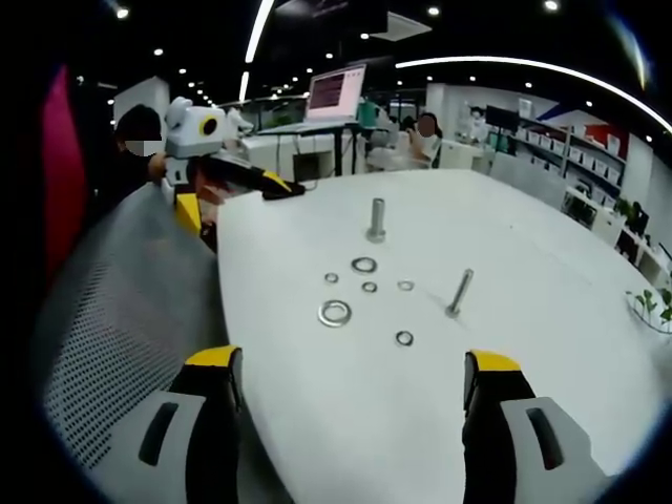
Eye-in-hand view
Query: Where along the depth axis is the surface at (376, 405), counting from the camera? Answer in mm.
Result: Looks like 147 mm.
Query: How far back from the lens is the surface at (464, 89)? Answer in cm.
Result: The surface at (464, 89) sits about 375.2 cm away.
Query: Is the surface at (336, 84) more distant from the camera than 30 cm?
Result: yep
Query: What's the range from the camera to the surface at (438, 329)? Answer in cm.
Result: Around 21.0 cm.
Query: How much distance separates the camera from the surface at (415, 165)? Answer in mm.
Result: It's roughly 2125 mm from the lens.
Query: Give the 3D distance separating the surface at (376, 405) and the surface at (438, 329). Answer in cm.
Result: Roughly 10.5 cm.
